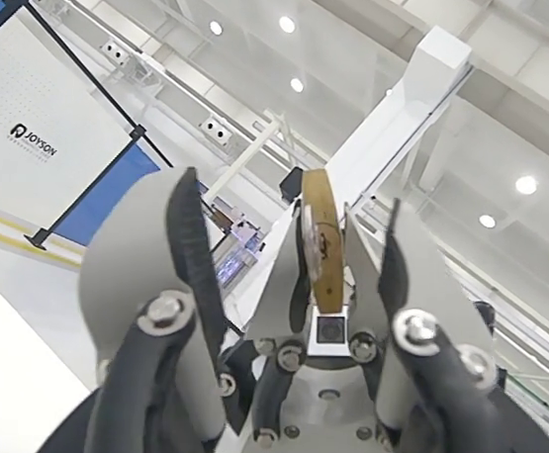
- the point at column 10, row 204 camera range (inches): 123.4
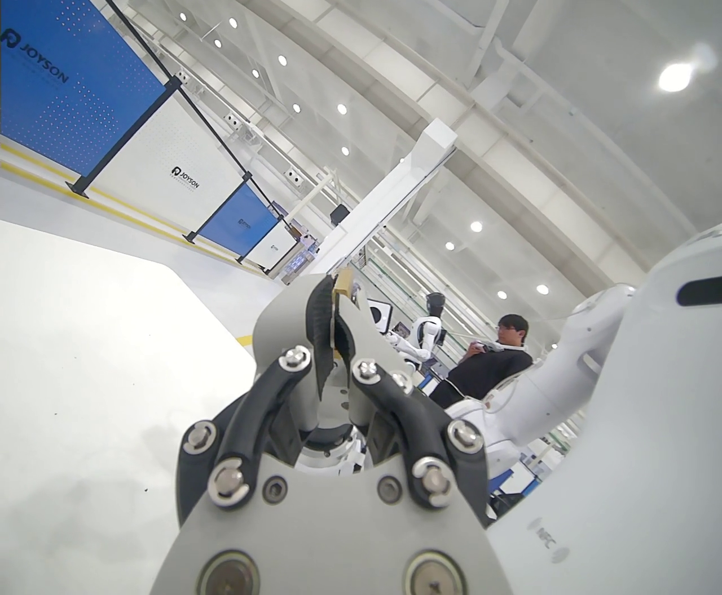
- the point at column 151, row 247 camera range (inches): 89.1
